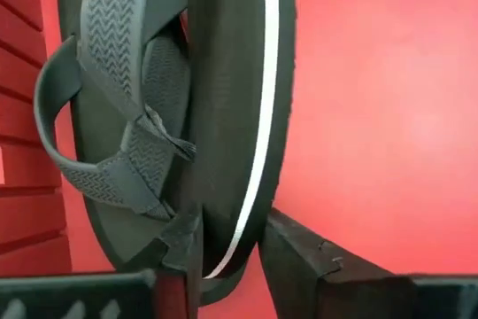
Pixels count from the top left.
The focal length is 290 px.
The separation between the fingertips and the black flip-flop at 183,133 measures 5.4 cm.
